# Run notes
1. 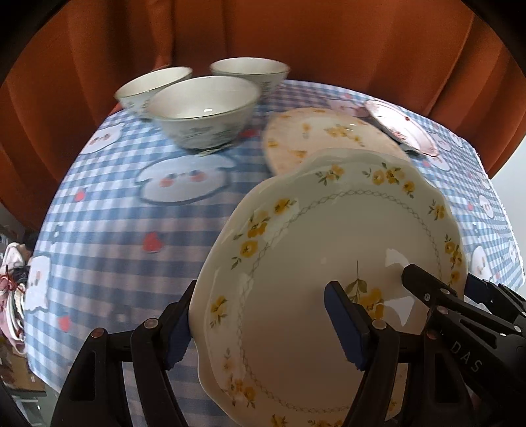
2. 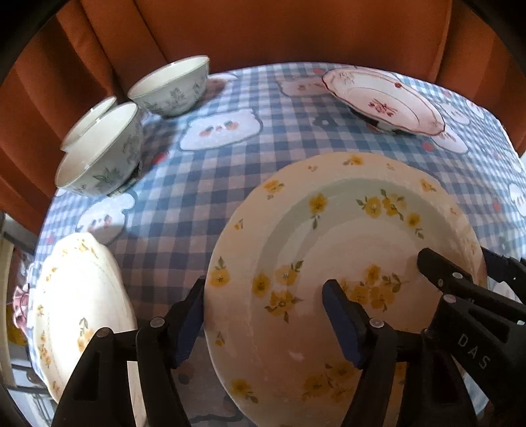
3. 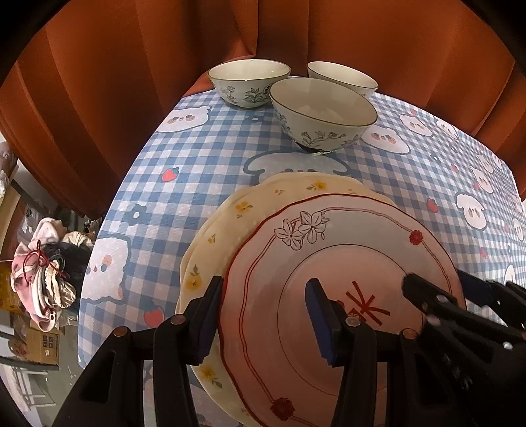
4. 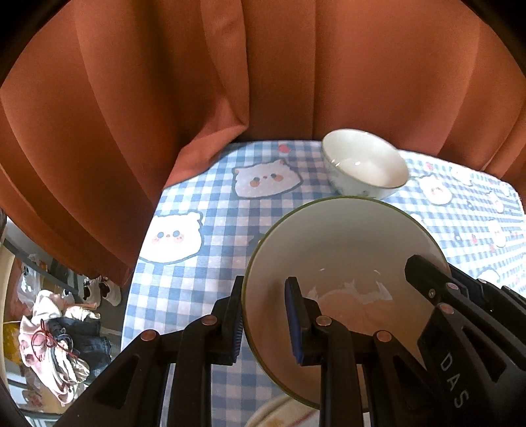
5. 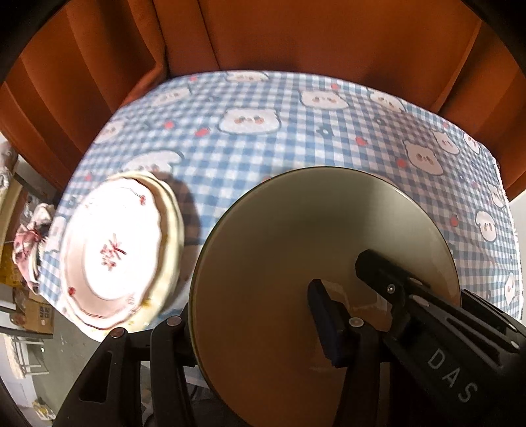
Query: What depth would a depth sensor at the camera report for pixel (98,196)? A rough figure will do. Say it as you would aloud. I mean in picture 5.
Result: Nineteen centimetres
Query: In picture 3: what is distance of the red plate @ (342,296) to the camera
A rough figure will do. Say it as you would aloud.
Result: Thirteen centimetres
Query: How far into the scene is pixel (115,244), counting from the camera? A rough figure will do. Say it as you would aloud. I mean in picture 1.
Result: Sixteen centimetres
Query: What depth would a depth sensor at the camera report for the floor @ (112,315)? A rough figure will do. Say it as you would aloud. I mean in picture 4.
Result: Eighty-three centimetres
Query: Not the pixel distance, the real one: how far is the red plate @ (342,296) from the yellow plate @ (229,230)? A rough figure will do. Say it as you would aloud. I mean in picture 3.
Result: Nine centimetres
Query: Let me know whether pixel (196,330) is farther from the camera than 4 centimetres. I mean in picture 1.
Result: Yes
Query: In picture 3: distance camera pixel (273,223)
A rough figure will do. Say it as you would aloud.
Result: Thirteen centimetres
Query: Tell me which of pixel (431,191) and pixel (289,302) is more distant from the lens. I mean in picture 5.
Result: Pixel (431,191)
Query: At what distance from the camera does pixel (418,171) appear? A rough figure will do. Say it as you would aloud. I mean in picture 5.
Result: Twenty-seven centimetres
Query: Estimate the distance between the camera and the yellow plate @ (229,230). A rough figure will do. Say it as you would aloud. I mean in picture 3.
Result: Fourteen centimetres
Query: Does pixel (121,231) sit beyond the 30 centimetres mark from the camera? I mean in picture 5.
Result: No
